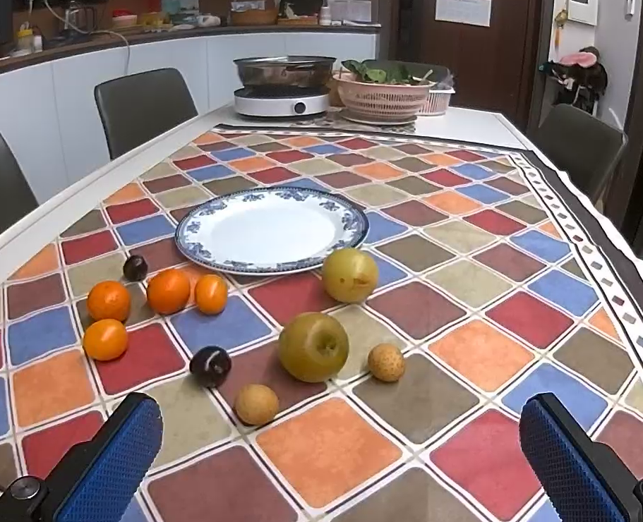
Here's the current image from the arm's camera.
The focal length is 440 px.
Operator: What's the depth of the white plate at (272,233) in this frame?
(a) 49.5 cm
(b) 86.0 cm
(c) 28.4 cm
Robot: (a) 49.5 cm
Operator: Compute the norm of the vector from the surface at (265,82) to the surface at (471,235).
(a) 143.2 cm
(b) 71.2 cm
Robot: (b) 71.2 cm
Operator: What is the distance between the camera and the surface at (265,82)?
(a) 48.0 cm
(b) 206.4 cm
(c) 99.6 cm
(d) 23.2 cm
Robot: (c) 99.6 cm
